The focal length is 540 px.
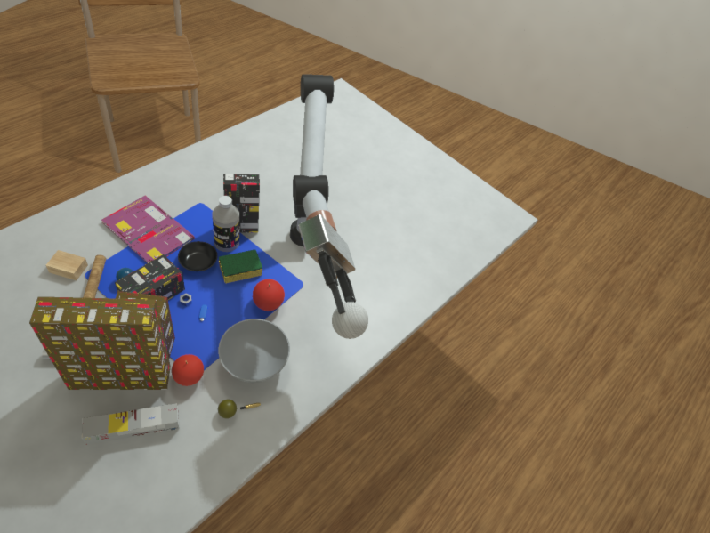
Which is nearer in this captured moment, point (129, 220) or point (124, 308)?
point (124, 308)

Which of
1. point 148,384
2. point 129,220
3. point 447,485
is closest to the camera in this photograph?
point 148,384

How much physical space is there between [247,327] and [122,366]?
0.28m

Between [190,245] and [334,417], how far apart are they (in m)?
0.94

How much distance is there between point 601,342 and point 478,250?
3.926ft

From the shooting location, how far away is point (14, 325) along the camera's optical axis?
119.7 cm

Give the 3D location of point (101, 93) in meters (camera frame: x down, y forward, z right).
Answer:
(-0.712, 2.226, -1.044)

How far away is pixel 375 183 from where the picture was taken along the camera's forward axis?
5.474 ft

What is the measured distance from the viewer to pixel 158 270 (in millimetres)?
1260

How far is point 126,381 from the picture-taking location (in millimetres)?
1119

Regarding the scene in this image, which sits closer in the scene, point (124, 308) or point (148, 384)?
point (124, 308)

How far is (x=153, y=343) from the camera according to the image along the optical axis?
100.6cm

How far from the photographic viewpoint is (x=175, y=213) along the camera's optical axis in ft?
4.82

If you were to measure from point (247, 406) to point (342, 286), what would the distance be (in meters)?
0.35

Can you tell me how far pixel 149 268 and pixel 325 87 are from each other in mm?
579

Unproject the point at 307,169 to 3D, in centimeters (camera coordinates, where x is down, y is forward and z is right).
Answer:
(-20.0, 111.1, -9.8)

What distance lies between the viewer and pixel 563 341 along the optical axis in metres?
2.39

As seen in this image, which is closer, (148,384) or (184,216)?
(148,384)

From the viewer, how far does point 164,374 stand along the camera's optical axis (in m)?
1.11

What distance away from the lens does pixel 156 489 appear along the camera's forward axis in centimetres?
104.0

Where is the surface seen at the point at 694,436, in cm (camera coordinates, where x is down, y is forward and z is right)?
(69.4, 220.2, 138.6)

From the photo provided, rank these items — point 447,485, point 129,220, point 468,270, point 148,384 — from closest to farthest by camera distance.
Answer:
point 148,384 → point 129,220 → point 468,270 → point 447,485

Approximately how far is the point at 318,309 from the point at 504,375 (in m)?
1.18
